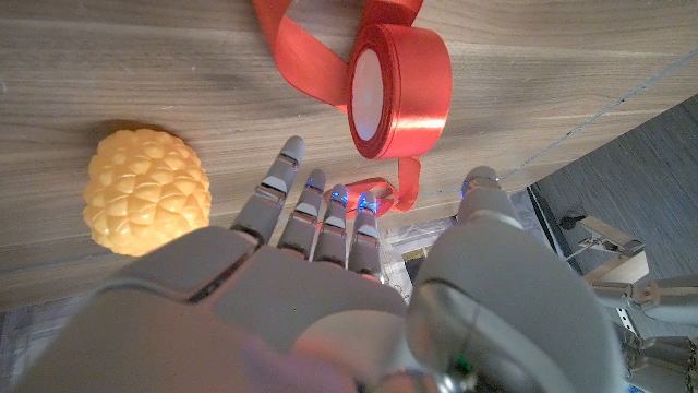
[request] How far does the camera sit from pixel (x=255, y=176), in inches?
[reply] 12.8
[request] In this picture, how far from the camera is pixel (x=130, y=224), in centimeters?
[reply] 17.9
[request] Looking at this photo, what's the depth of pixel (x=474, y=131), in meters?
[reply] 0.376
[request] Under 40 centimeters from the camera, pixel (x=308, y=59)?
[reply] Yes.
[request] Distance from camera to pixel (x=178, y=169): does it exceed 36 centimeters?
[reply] No.
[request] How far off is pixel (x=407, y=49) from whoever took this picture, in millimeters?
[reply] 150
